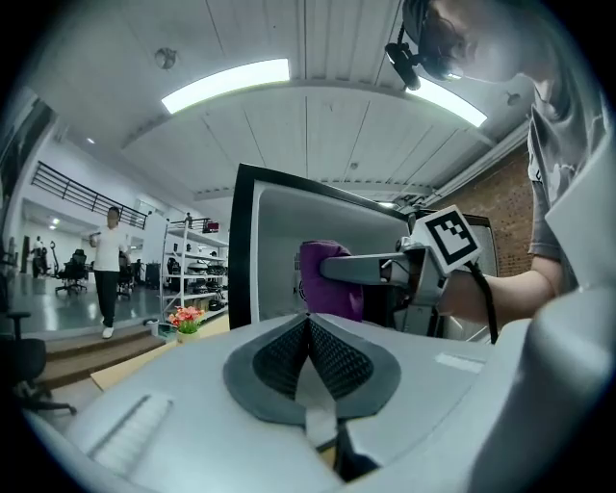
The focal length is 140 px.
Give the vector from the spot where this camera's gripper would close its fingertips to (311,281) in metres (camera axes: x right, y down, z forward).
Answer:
(-0.002, -0.006, 0.073)

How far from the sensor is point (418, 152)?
182.1 centimetres

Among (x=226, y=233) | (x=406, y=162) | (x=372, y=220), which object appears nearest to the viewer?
(x=372, y=220)

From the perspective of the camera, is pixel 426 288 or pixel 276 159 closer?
pixel 426 288

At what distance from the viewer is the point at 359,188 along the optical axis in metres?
2.812

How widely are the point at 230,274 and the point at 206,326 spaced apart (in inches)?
38.94

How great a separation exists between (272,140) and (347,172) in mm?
1474

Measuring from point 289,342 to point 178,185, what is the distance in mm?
3633

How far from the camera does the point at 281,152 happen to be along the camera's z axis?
77.79 inches

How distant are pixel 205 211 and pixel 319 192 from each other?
4261 mm

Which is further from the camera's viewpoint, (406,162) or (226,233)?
(226,233)

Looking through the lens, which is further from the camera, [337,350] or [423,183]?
[423,183]

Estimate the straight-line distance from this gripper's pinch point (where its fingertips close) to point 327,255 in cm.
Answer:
8.8

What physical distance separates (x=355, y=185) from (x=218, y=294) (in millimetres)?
3805

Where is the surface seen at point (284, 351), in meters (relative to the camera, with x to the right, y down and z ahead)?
(-0.014, 0.067, 0.078)

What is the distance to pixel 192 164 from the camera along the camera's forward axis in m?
1.871

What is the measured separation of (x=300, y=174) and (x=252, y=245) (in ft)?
9.041

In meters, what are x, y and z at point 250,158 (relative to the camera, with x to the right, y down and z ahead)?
(-0.886, -1.369, 2.027)

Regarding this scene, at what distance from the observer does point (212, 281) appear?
2780 millimetres

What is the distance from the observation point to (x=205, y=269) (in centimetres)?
255.2

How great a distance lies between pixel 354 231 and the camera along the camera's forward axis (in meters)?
0.371

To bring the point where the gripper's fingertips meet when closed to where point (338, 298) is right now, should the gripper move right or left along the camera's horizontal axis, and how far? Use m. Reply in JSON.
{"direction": "right", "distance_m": 0.030}

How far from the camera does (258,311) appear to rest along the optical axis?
13.6 centimetres

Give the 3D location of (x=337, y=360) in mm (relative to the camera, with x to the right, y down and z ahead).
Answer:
(18, 69, 72)

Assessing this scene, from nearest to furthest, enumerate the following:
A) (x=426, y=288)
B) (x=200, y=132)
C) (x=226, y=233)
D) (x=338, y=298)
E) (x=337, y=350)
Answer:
(x=337, y=350) → (x=426, y=288) → (x=338, y=298) → (x=200, y=132) → (x=226, y=233)

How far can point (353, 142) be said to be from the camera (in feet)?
5.872

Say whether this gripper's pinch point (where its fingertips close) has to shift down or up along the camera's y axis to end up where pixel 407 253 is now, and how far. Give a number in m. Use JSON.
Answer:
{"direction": "up", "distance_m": 0.044}
